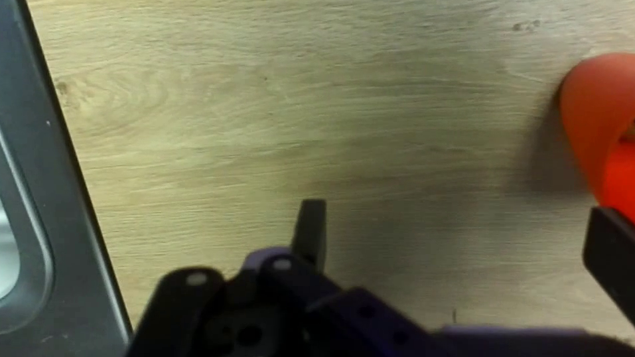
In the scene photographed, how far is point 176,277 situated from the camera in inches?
4.38

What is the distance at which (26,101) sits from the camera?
0.39m

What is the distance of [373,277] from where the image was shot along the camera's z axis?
0.39m

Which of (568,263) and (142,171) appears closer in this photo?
(568,263)

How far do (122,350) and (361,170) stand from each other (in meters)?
0.30

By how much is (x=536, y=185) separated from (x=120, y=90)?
30.4 centimetres

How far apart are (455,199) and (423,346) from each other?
27.8cm

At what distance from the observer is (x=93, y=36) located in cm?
34.9

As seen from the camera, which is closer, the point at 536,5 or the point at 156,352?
the point at 156,352

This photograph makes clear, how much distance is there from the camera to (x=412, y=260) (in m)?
0.37

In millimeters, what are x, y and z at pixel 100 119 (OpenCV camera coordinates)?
(-160, -44, 374)

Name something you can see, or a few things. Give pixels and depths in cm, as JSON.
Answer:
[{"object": "steel sink", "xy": [26, 227], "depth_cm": 43.8}, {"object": "upright red-orange cup", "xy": [593, 112], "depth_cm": 23.0}]

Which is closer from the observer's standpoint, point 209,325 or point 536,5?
point 209,325

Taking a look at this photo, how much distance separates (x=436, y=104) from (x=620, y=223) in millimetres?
198

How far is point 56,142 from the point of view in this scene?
397 mm

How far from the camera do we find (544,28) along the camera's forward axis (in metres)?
0.29

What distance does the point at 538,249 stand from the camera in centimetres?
34.9

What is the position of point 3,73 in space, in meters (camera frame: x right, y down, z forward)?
(-0.232, -0.078, 0.381)
